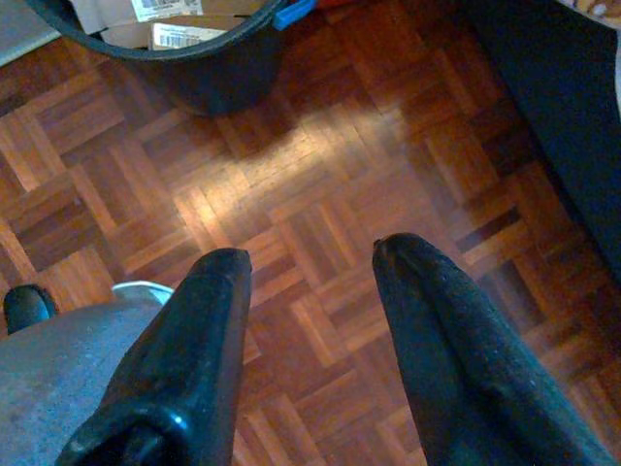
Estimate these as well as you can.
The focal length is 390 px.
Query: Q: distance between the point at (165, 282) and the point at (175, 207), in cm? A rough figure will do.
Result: 13
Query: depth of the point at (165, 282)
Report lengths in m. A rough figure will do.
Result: 0.65
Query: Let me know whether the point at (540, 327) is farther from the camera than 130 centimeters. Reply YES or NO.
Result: NO
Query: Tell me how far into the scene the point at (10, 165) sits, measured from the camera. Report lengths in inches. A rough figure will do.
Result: 25
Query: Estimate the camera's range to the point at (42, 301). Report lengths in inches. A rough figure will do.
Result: 24
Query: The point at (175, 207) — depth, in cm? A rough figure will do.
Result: 65
